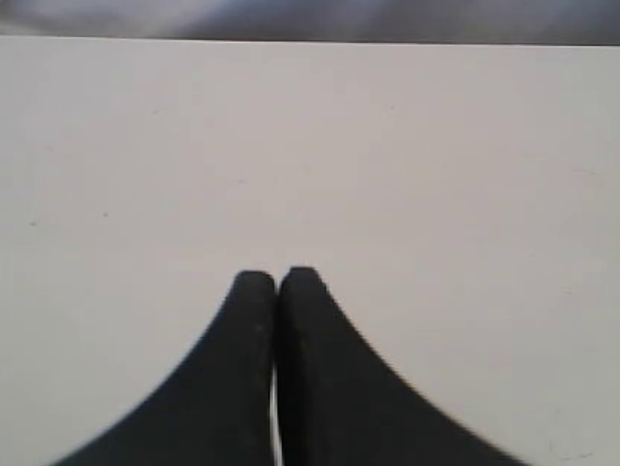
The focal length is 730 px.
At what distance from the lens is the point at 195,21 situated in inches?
32.06

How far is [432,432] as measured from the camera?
7.3cm

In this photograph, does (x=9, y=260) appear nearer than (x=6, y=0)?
Yes

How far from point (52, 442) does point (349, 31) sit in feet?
2.03

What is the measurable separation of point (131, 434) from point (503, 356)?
1.067 feet

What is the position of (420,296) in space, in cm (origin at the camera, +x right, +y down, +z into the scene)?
(5.9, 3.3, 40.4)

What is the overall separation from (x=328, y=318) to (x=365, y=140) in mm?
442

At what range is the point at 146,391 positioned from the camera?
1.136 ft

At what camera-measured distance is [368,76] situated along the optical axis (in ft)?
2.04

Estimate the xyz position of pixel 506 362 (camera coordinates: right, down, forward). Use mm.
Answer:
(95, 62, 370)

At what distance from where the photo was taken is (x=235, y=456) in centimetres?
6.6

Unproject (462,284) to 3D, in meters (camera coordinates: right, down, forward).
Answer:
(0.083, 0.027, 0.413)

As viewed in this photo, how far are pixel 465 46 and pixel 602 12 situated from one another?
0.815 ft

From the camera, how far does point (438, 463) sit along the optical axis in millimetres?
66

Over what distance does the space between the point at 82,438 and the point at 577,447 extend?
213mm

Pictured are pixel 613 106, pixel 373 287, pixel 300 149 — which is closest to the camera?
pixel 373 287

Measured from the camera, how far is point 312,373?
0.09 metres

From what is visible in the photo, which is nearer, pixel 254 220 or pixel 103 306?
pixel 103 306

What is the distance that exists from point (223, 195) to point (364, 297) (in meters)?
0.13

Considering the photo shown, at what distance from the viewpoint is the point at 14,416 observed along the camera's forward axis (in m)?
0.33

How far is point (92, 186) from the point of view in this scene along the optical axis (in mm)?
475

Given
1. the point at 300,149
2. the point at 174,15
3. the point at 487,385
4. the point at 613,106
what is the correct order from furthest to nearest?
the point at 174,15
the point at 613,106
the point at 300,149
the point at 487,385
